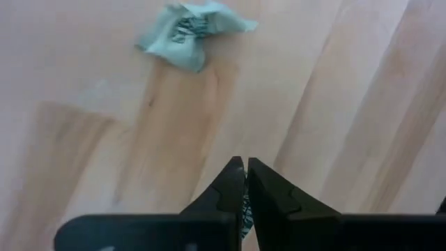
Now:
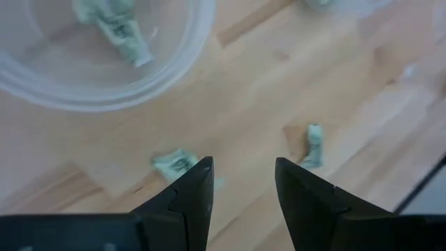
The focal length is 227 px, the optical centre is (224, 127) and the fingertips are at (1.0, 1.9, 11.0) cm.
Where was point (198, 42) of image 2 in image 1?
out of view
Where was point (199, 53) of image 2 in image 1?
out of view
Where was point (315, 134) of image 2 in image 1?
out of view
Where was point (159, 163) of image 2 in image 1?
[150, 45]
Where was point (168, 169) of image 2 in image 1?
[165, 44]
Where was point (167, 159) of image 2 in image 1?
[154, 31]
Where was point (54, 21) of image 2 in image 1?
out of view
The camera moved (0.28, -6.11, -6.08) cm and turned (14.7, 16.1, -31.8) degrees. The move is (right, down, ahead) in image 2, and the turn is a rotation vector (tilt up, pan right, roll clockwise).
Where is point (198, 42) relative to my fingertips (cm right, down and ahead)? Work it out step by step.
In image 1: out of view, so can't triangulate
Depth by eye ≈ 11.3 cm
Right of the camera = (x - centre x) * depth / focal length = (198 - 224) * 11.3 / 227 = -1.3 cm
Down from the camera = (y - centre y) * depth / focal length = (42 - 127) * 11.3 / 227 = -4.2 cm
From the fingertips = (right, down, depth) - fingertips = (-1.3, -4.2, 11.3) - (1.0, 1.9, 11.0) = (-2.3, -6.1, 0.3) cm
Between the fingers? no
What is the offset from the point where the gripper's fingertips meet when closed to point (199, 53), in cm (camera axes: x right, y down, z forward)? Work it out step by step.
In image 1: out of view, so can't triangulate
Depth by eye ≈ 16.5 cm
Right of the camera = (x - centre x) * depth / focal length = (199 - 224) * 16.5 / 227 = -1.8 cm
Down from the camera = (y - centre y) * depth / focal length = (53 - 127) * 16.5 / 227 = -5.4 cm
From the fingertips = (right, down, depth) - fingertips = (-1.8, -5.4, 16.5) - (1.0, 1.9, 11.0) = (-2.8, -7.3, 5.5) cm
Between the fingers? no
